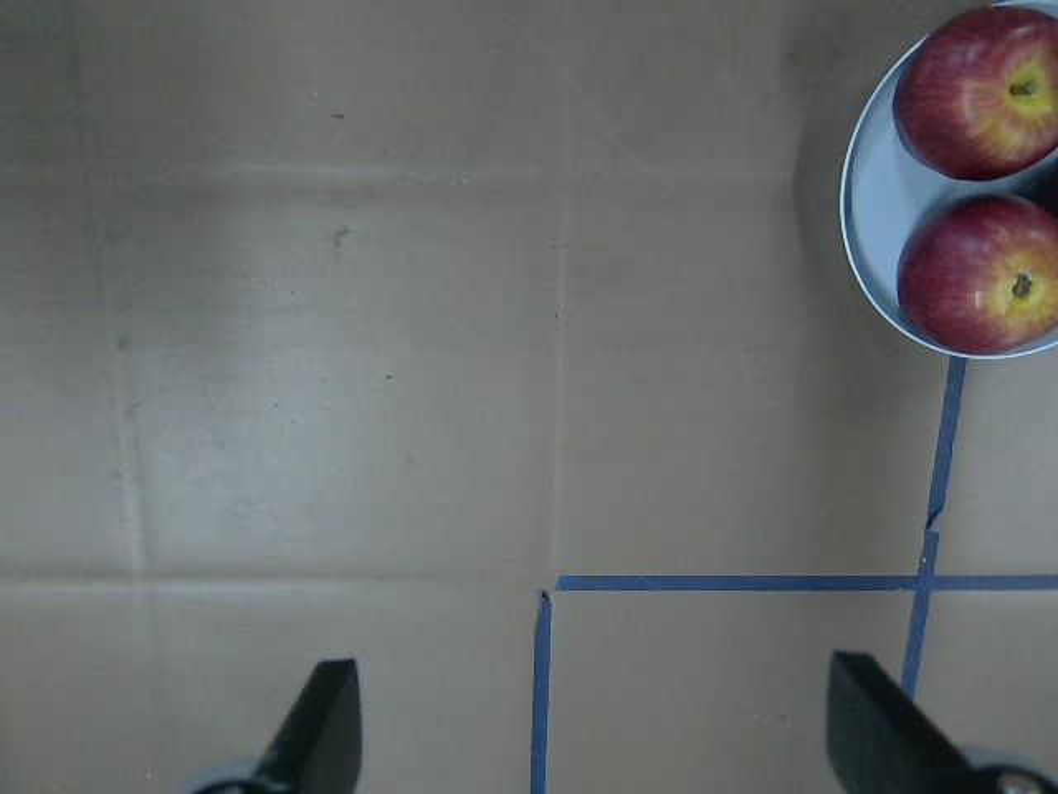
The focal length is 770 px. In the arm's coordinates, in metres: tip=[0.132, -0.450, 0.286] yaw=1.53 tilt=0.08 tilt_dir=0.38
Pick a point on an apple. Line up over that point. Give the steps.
Apple: at (979, 260)
Going straight down, the gripper lands at: (541, 413)
Offset right in the picture ≈ 0.209 m
Offset up in the picture ≈ 0.082 m
Picture right, in the arm's axes = (cos(yaw), sin(yaw)) = (cos(1.53), sin(1.53)) = (0.041, 0.999)
Picture up, in the arm's axes = (-sin(yaw), cos(yaw)) = (-0.999, 0.041)
Move = offset right × picture right + offset up × picture up = 0.209 × (0.041, 0.999) + 0.082 × (-0.999, 0.041) = (-0.073, 0.212) m
Goal = tip + move = (0.132, -0.450) + (-0.073, 0.212) = (0.059, -0.238) m
Distance to move = √((-0.073)² + 0.212²) = 0.224 m
Lined up to begin with (within 0.02 m)? 0.224 ≥ 0.02, so no
